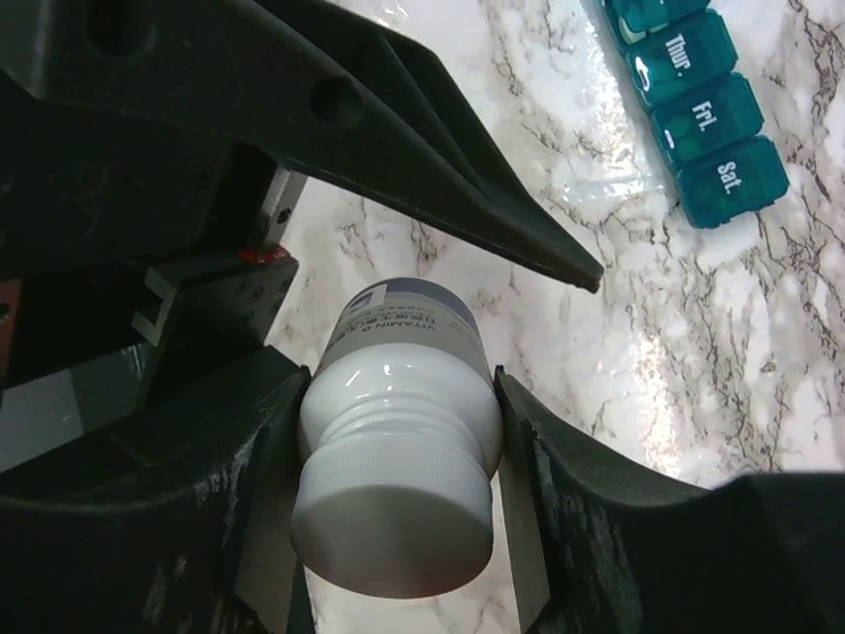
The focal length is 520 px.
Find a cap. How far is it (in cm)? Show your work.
Pixel: (391, 522)
Edge pixels: (293, 515), (490, 515)
Size in pixels = 490 - 293 = 197 px
Actual size: about 3.6 cm
Depth = focal length * actual size / size in pixels = 520 * 3.6 / 197 = 9.5 cm
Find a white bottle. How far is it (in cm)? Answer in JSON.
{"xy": [400, 432], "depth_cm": 9.6}
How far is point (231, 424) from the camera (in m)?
0.105
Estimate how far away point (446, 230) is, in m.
0.112
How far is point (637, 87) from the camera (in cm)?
23.3
